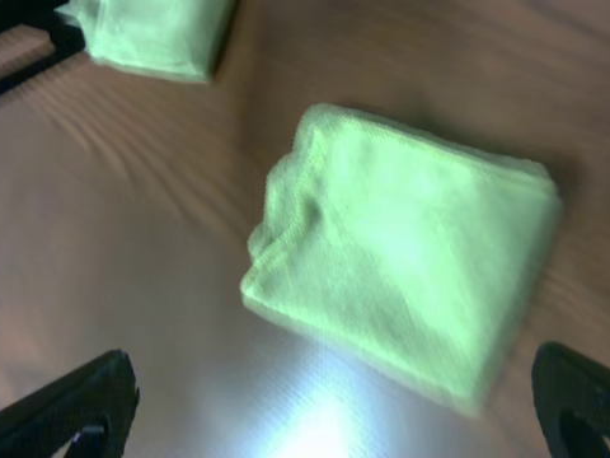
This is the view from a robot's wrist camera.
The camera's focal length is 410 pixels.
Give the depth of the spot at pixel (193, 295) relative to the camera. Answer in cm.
roughly 31.7 cm
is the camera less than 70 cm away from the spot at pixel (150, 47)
yes
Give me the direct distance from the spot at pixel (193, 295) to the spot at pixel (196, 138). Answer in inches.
roughly 4.9 in
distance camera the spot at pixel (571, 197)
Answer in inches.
roughly 8.3 in
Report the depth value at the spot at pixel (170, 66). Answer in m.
roughly 0.326 m
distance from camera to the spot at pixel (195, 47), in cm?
roughly 31.2 cm
